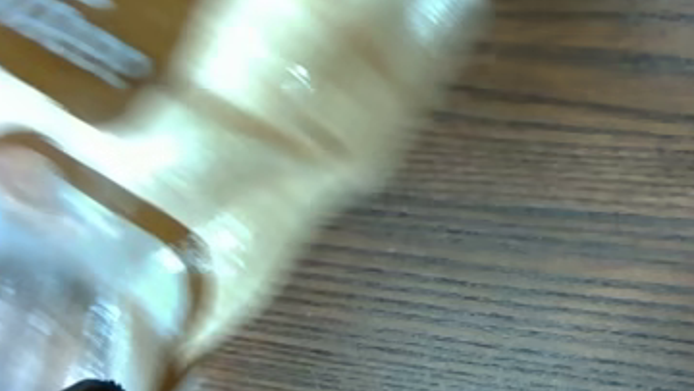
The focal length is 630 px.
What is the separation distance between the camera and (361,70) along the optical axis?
136 millimetres

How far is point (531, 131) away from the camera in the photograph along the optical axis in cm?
12.9

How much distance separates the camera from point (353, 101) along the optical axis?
0.14 metres

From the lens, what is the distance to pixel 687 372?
13.3 centimetres

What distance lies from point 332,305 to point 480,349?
38mm

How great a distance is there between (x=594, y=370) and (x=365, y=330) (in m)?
0.06

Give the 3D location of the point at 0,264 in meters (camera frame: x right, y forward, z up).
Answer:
(-0.085, 0.168, -0.017)

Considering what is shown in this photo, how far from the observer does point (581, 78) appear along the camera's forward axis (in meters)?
0.12

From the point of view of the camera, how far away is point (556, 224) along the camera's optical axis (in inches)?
5.23

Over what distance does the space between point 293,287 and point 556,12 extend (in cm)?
8.9

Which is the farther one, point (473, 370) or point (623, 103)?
point (473, 370)

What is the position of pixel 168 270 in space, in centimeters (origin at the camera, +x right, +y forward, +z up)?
(-4.3, 16.1, -1.8)

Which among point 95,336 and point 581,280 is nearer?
point 581,280

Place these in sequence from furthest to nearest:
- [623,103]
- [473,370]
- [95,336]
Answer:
1. [95,336]
2. [473,370]
3. [623,103]

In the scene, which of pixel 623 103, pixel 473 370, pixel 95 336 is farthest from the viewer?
pixel 95 336

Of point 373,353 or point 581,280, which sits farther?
point 373,353

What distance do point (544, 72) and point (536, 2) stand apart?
0.046 ft

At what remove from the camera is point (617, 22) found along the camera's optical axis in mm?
118

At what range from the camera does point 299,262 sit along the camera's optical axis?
0.508 ft

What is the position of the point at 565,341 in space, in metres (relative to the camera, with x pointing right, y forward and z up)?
(0.051, 0.140, -0.034)

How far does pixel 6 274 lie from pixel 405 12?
11.9 cm

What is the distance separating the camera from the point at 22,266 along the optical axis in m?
0.17

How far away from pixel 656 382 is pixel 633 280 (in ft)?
0.09
